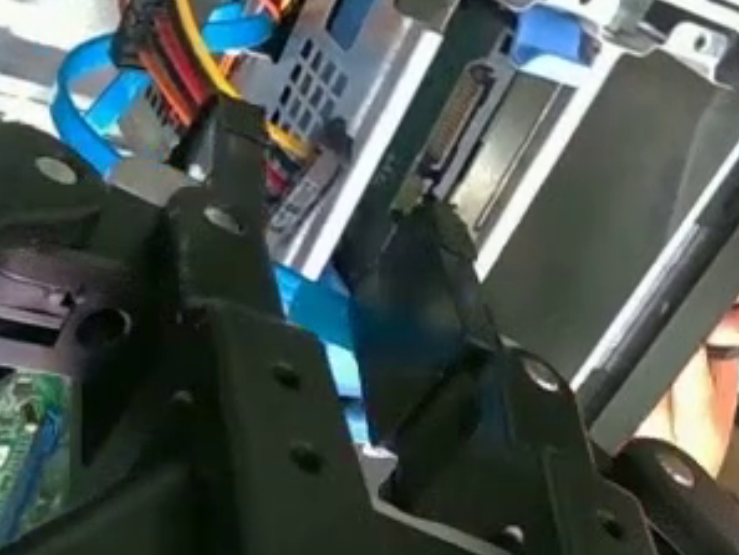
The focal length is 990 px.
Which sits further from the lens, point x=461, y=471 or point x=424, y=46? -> Point x=424, y=46
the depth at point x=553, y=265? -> 28.3 cm
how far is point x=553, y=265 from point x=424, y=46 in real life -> 10.1 cm
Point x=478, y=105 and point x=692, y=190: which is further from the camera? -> Point x=692, y=190
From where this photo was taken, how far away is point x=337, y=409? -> 9.0 cm
